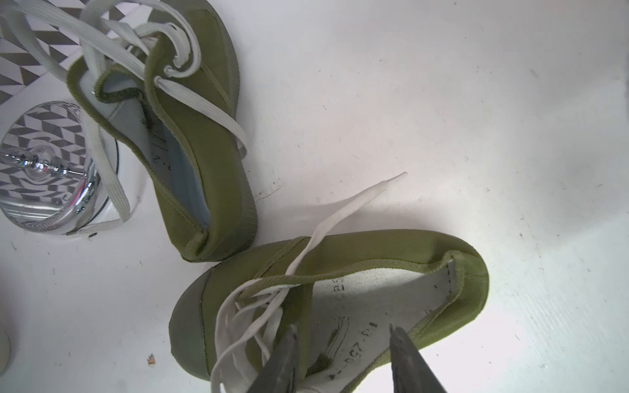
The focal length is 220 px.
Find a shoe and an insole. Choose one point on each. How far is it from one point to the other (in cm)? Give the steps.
Shoe: at (339, 285), depth ≈ 20.0 cm
Insole: at (361, 302), depth ≈ 19.5 cm
Gap across the image ≈ 2.2 cm
Depth gap = 20.0 - 19.5 = 0.5 cm
Straight-line distance = √(gap across the image² + depth gap²) = √(2.2² + 0.5²) = 2.3 cm
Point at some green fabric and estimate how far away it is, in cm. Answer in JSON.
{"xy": [420, 251], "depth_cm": 15.9}
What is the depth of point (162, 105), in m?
0.17
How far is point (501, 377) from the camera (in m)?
0.18
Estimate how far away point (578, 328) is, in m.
0.17
